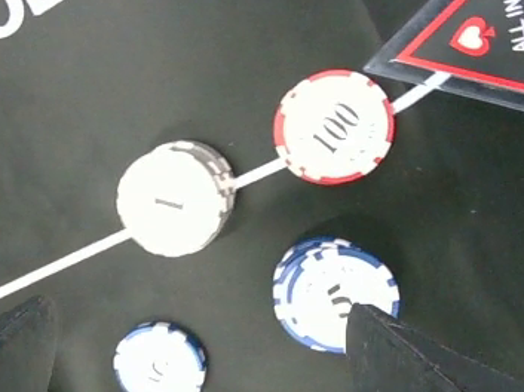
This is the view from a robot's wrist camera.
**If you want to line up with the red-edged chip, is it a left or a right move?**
Right.

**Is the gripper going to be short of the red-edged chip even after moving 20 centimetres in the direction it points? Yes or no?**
No.

